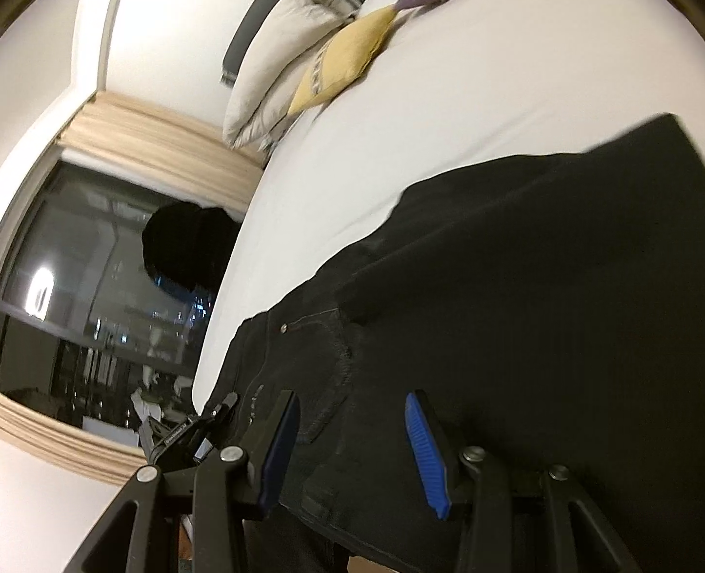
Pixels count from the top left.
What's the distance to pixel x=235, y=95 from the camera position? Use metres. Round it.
Pixel x=235, y=95 sits about 1.26 m away.
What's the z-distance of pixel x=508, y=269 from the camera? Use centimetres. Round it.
Its depth is about 13 cm.
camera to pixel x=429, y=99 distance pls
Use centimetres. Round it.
Looks like 31 cm.
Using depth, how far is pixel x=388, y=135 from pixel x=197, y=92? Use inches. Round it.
Somewhere around 90 in.
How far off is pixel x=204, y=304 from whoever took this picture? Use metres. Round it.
1.94 m, roughly.
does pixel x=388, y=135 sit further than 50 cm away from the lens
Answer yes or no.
no
